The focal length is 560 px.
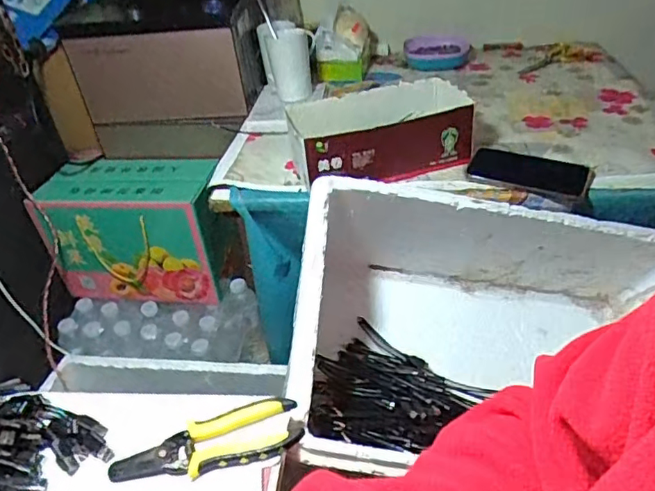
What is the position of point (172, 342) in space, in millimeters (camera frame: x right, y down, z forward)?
(-285, 179, 1038)

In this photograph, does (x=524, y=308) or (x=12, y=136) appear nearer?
(x=524, y=308)

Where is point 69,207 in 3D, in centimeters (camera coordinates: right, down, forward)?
(-44.9, -6.7, 98.3)

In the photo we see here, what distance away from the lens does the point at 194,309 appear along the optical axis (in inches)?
42.64

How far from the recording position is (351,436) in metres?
0.634

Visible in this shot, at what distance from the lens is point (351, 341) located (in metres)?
0.800

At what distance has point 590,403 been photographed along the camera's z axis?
279 mm

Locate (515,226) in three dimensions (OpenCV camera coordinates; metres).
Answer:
(0.250, -0.026, 0.732)

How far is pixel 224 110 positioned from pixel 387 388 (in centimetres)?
58.4

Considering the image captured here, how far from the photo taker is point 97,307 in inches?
43.85

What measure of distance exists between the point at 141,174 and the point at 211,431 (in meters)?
0.633

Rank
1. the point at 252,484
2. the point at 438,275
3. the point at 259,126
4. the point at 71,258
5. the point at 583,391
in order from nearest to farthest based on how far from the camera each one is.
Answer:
the point at 583,391, the point at 252,484, the point at 438,275, the point at 259,126, the point at 71,258

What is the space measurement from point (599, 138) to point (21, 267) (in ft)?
3.344

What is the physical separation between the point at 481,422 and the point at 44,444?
401 millimetres

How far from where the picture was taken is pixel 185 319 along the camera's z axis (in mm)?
1075

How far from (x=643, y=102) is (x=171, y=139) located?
2.807 ft

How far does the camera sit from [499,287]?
87.0 centimetres

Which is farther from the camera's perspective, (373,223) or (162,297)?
(162,297)

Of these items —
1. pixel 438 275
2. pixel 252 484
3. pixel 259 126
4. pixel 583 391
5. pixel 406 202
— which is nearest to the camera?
pixel 583 391

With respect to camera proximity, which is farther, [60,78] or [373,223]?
[60,78]

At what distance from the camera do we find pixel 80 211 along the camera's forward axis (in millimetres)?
987

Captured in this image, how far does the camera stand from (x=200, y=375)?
97.3cm

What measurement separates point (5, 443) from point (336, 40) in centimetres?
82.2
